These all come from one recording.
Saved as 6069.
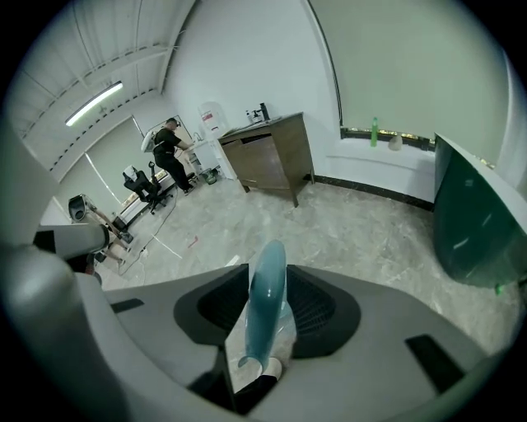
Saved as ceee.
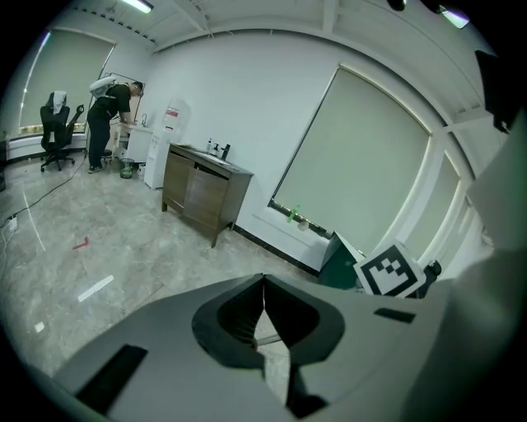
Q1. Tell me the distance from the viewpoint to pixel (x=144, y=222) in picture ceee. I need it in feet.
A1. 3.3 feet

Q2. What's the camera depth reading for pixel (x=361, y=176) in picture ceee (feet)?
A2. 3.9 feet

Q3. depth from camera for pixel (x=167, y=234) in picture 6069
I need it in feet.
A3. 5.4 feet

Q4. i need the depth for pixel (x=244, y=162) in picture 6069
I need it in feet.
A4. 4.2 feet

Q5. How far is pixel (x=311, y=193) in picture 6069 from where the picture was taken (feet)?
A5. 4.2 feet

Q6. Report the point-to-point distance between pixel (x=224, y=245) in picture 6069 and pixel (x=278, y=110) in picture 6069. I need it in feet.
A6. 4.8 feet

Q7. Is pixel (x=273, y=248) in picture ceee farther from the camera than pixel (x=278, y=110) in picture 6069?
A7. yes

